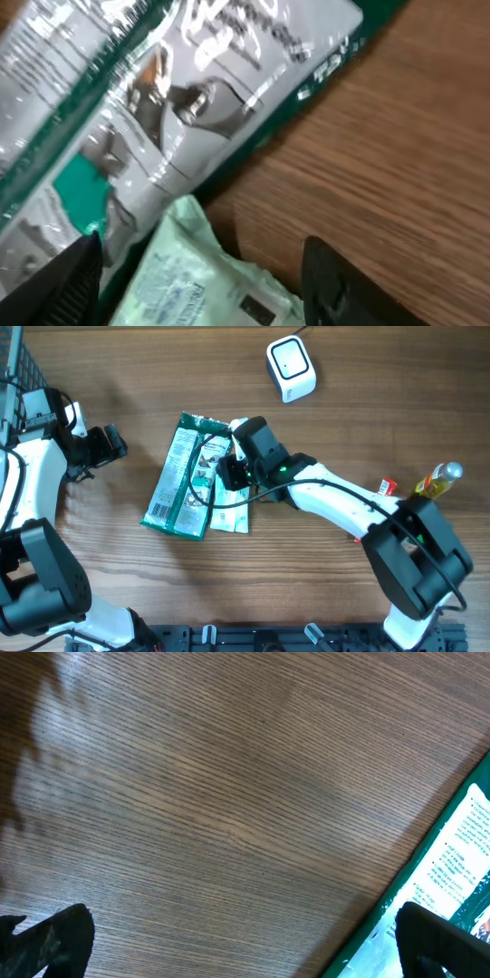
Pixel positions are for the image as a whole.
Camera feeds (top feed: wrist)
how far should the hand go to the side and up or down to be in front of the pale green packet at column 194, row 282
Roughly is fine.
You'd go 2 mm left and 38 mm down.
Please estimate how far the pale green packet at column 194, row 282 lies ahead of the gripper tips along its pointing axis. Roughly is fine.
Estimated 26 mm.
